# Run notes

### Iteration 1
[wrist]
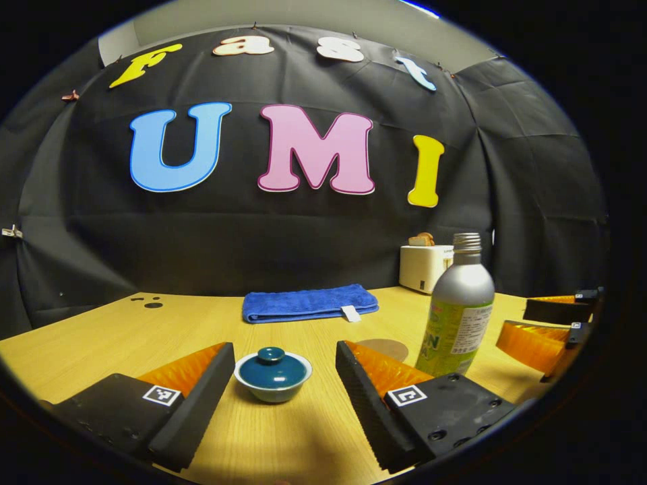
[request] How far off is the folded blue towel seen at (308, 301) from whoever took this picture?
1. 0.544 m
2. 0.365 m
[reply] 1.
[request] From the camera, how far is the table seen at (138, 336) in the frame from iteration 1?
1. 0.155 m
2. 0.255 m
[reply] 2.

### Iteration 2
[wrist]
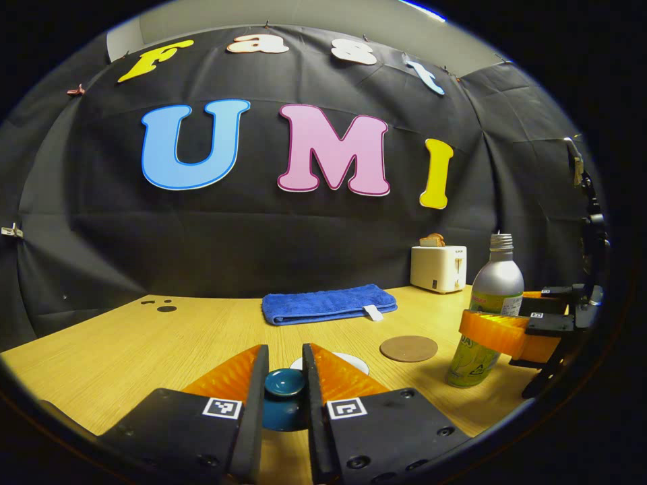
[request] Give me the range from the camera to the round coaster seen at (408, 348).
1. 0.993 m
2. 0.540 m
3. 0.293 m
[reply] 3.
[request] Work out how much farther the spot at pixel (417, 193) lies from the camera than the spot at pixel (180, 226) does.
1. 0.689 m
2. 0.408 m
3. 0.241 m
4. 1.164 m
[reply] 3.
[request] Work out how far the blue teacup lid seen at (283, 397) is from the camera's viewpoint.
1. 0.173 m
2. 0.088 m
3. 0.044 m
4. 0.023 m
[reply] 2.
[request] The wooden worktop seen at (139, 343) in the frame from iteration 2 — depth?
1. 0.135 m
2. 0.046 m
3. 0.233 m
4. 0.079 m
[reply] 3.
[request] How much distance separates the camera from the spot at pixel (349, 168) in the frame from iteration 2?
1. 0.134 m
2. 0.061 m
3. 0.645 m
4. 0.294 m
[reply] 3.
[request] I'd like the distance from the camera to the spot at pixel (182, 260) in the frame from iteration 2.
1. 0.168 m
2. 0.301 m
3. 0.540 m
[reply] 3.
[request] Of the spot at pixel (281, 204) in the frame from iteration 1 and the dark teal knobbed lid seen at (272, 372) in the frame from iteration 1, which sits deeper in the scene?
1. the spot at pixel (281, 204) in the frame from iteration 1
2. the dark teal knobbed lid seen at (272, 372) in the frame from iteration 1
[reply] 1.
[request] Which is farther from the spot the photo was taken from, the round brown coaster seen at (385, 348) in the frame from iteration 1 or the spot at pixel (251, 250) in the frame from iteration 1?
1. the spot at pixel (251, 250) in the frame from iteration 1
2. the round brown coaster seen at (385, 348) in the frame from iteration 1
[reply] 1.
